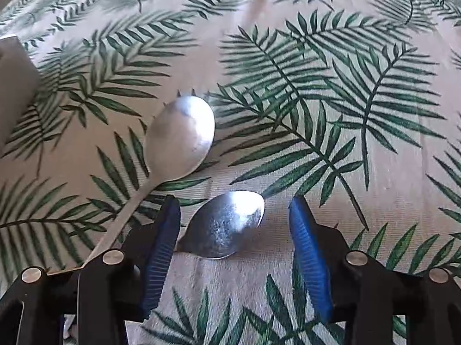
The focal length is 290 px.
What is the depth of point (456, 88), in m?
0.171
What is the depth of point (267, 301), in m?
0.108
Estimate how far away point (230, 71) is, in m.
0.200
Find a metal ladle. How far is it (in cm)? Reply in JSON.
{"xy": [219, 229], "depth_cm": 12.1}
